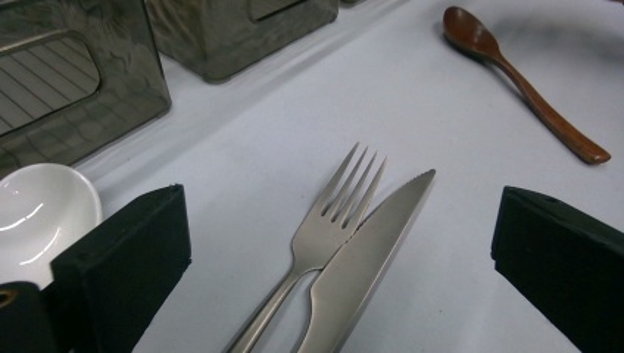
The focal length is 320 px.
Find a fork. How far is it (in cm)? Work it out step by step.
Position in the image: (330, 224)
Edges: (291, 245), (324, 267)
Size in pixels = √((324 − 291)² + (267 − 245)²) = 40 px
True size ≈ 1.8 cm
Distance = focal length × true size ÷ size in pixels = 320 × 1.8 ÷ 40 = 14.4 cm
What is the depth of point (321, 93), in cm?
21.9
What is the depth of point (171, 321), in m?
0.119
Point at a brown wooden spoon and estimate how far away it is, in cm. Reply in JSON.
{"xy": [467, 33], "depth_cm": 27.0}
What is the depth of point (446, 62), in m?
0.264
